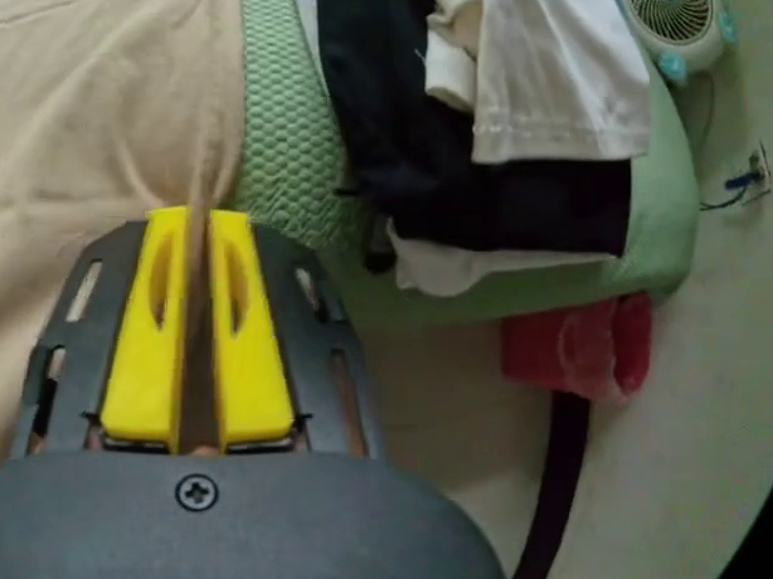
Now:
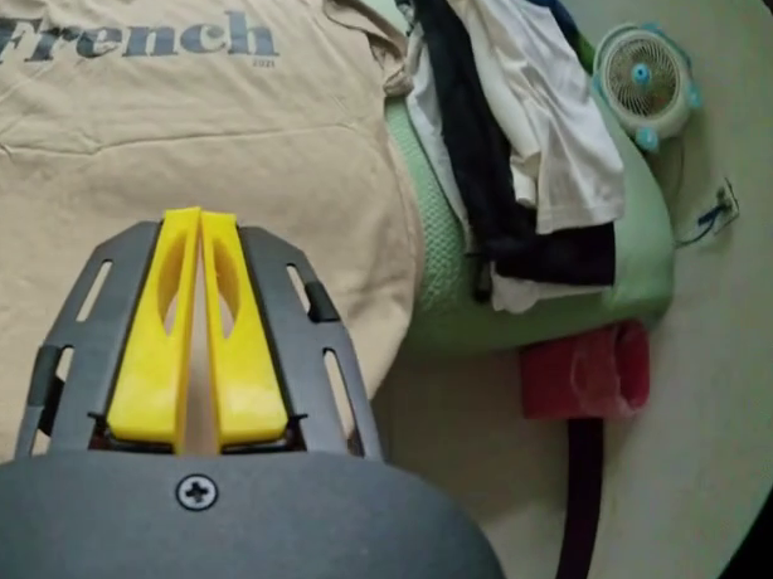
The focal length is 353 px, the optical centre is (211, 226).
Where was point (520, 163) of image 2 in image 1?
[443, 23]
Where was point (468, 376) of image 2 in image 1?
[436, 324]
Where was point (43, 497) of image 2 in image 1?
on the gripper
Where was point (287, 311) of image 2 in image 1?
moved
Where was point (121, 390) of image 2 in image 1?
moved
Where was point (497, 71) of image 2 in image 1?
out of view
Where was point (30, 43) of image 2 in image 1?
out of view
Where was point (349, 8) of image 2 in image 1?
out of view
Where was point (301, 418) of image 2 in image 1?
on the gripper
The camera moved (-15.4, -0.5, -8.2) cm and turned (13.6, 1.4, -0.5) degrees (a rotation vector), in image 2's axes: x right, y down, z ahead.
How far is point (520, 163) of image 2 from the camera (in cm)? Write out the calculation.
Match in image 1: (443, 23)
Lens distortion: too large to triangulate
Depth by eye ≈ 21.6 cm
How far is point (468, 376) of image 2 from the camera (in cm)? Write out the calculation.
Match in image 1: (436, 324)
Lens distortion: too large to triangulate
Depth by eye ≈ 63.6 cm
